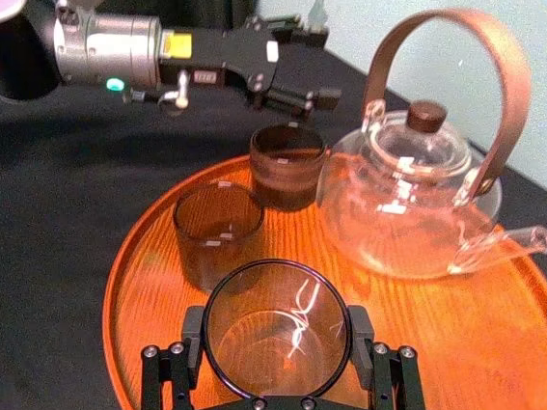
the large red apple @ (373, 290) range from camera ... Not found
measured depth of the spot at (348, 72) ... 26 inches
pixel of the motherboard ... Motherboard not found
